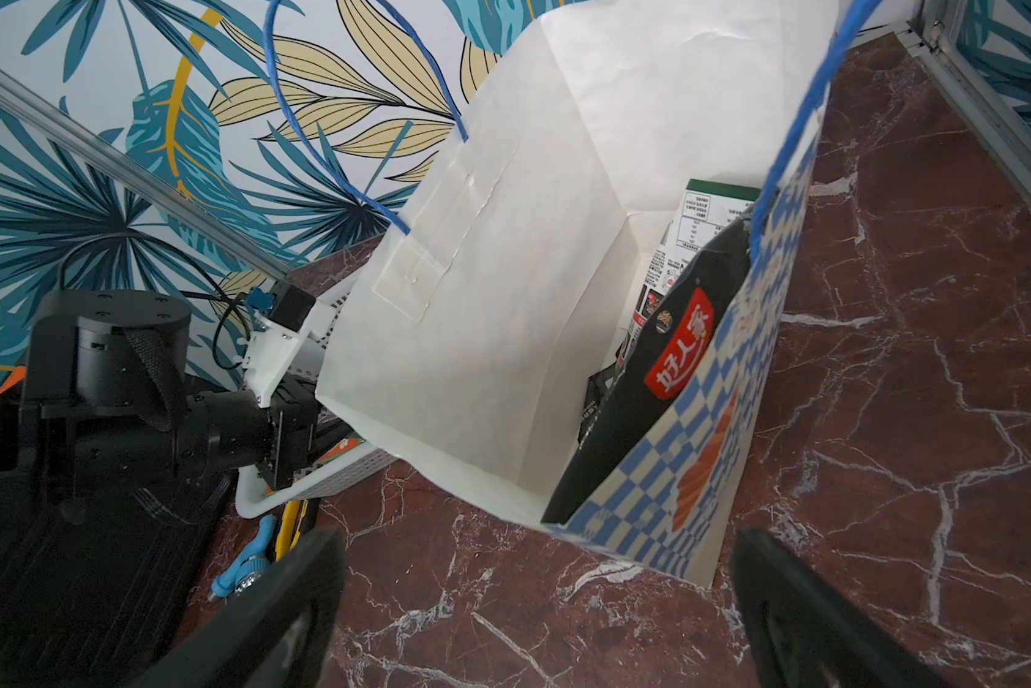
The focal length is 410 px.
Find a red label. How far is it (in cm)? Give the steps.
Location: (657, 385)
Endpoints: (657, 397), (710, 302)
Apparent span = √((710 − 657)² + (397 − 302)²) = 109 px
Physical span ≈ 4.3 cm
Distance = focal length × physical span / apparent span = 410 × 4.3 / 109 = 16.2 cm
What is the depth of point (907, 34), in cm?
49.5
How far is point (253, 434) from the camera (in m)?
0.326
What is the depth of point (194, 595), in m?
0.579
